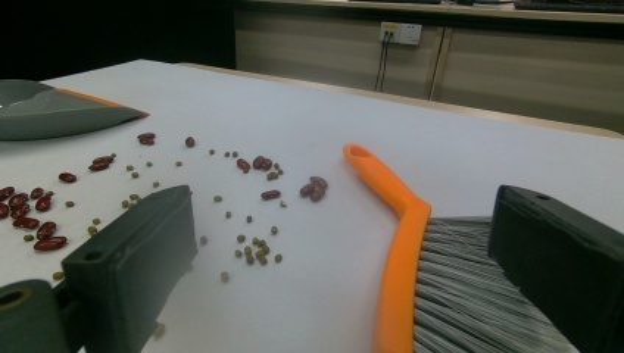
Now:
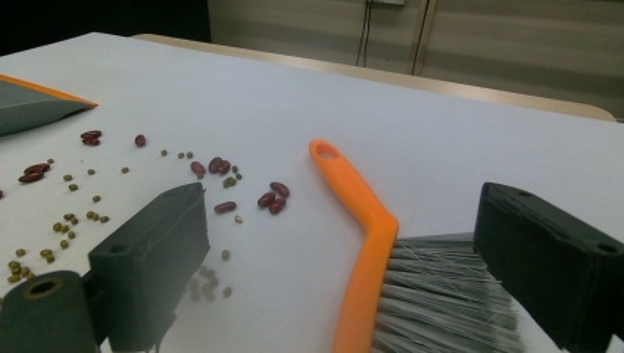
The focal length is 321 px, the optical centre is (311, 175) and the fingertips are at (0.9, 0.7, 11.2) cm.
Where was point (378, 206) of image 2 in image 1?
[411, 195]
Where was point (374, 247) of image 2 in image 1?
[411, 223]
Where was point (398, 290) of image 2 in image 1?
[434, 258]
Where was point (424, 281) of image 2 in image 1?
[460, 251]
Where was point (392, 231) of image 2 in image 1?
[425, 213]
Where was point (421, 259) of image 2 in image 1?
[455, 235]
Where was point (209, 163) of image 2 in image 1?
[253, 161]
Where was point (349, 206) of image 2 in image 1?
[384, 195]
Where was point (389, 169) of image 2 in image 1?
[417, 169]
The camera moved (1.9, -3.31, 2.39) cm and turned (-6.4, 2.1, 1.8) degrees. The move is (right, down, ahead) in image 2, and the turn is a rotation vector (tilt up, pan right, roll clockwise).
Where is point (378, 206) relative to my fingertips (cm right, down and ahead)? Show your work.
In image 1: (411, 195)
Lens distortion: small
With the camera's turn undone = (411, 195) rotated by (6.4, -2.1, -1.8) degrees = (398, 156)
Parallax in y = 156 − 206 = -50 px
Pixels from centre = 156 − 175 = -19 px
Depth = (focal length × move down − pixels from centre × move ahead) / parallax = (321 × (-3.31) − (-19) × 2.39) / (-50) = (-1062.51 − (-45.41)) / (-50) = -1017.1 / (-50) = 20.3 cm
Right of the camera = (x − centre x) × depth / focal length = (378 − 311) × 20.3 / 321 = 4.2 cm
Down from the camera = (y − centre y) × depth / focal length = (206 − 175) × 20.3 / 321 = 2.0 cm
Offset = (right, down, depth) − fingertips = (4.2, 2.0, 20.3) − (0.9, 0.7, 11.2) = (3.3, 1.3, 9.1) cm
Between the fingers? no
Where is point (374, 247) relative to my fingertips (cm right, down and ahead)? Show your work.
In image 1: (411, 223)
Lens distortion: small
With the camera's turn undone = (411, 223) rotated by (6.4, -2.1, -1.8) degrees = (398, 184)
Parallax in y = 184 − 247 = -63 px
Pixels from centre = 184 − 175 = 9 px
Depth = (focal length × move down − pixels from centre × move ahead) / parallax = (321 × (-3.31) − 9 × 2.39) / (-63) = (-1062.51 − 21.51) / (-63) = -1084.02 / (-63) = 17.2 cm
Right of the camera = (x − centre x) × depth / focal length = (374 − 311) × 17.2 / 321 = 3.4 cm
Down from the camera = (y − centre y) × depth / focal length = (247 − 175) × 17.2 / 321 = 3.9 cm
Offset = (right, down, depth) − fingertips = (3.4, 3.9, 17.2) − (0.9, 0.7, 11.2) = (2.5, 3.2, 6.0) cm
Between the fingers? no
